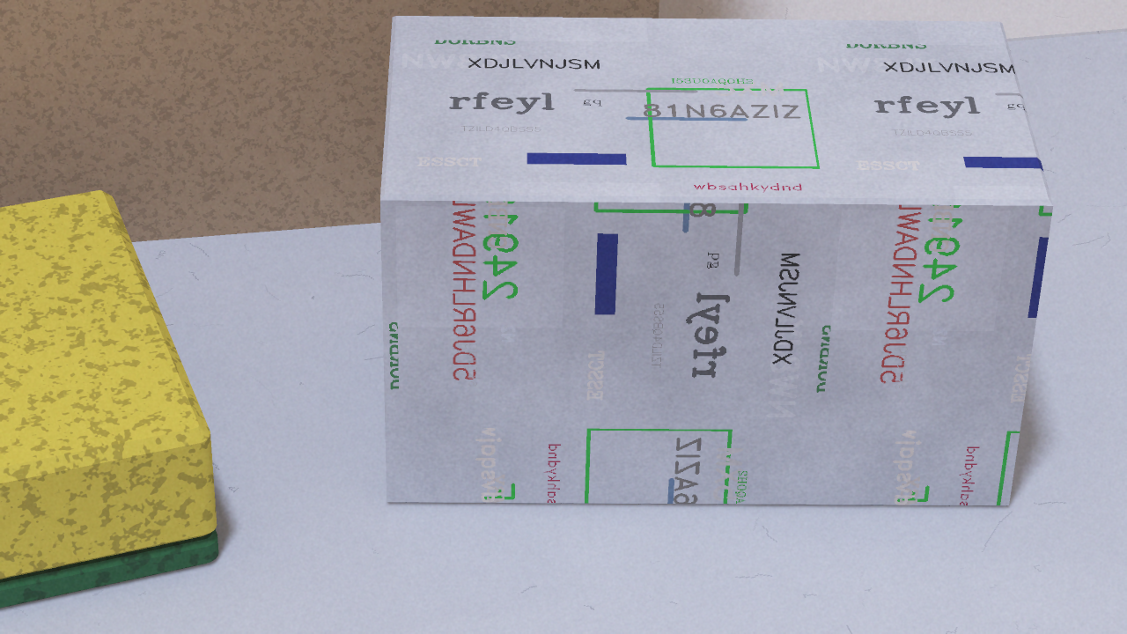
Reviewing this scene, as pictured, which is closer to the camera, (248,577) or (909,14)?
(248,577)

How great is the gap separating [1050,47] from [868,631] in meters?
0.221

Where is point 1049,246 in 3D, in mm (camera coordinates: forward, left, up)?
(620, -107, 15)

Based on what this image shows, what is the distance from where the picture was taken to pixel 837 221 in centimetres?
50.6

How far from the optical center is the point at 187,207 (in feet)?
2.005

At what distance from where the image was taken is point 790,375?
52.7 centimetres

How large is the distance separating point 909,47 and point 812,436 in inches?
3.10

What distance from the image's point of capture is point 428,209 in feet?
1.652

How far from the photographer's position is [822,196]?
1.656 feet

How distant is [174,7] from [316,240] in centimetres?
6.4

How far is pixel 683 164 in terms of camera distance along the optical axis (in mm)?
512

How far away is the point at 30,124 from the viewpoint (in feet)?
1.944

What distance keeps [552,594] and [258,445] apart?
73 millimetres

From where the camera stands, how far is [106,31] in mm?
582

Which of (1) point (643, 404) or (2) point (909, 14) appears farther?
(2) point (909, 14)

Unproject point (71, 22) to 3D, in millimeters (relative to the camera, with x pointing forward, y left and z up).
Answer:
(580, 101, 61)

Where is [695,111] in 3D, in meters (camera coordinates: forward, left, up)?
(0.527, -0.025, 0.038)

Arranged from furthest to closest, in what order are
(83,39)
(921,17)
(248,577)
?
(921,17) → (83,39) → (248,577)

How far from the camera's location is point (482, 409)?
53.1cm

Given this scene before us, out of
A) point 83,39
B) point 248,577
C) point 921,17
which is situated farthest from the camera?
point 921,17

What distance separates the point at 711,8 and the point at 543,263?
204mm

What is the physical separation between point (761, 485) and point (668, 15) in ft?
0.616
